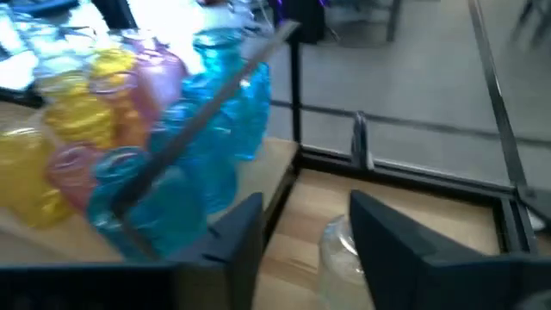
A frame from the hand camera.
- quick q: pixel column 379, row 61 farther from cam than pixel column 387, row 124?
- Yes
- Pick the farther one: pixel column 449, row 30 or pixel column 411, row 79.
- Pixel column 449, row 30
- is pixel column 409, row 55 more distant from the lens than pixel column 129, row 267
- Yes
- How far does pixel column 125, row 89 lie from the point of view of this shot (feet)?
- 0.9 feet
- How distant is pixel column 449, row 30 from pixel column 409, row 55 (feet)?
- 2.4 feet
